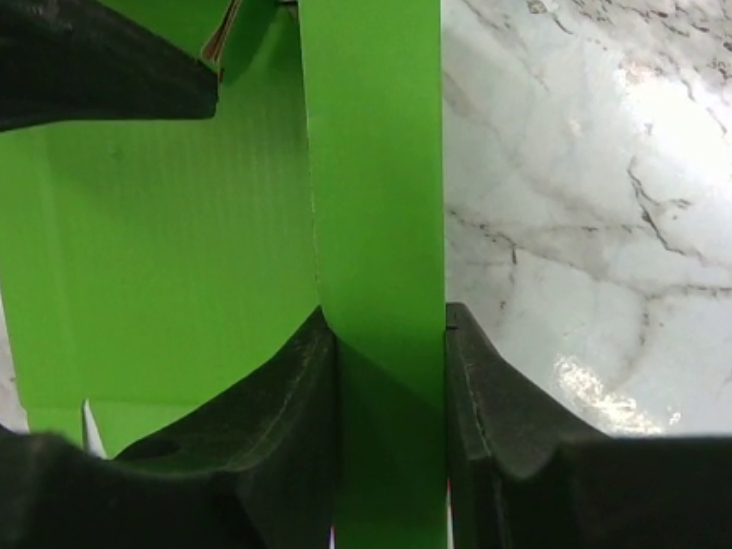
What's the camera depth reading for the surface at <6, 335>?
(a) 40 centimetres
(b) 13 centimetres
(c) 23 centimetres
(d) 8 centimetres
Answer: c
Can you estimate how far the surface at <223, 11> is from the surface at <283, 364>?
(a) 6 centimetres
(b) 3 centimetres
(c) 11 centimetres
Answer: c
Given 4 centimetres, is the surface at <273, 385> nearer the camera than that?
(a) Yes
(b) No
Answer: b
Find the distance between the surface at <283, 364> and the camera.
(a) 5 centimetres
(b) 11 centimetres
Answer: b
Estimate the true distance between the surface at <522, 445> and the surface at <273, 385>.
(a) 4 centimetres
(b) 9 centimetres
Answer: a
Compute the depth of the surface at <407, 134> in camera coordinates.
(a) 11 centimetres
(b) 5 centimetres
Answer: a
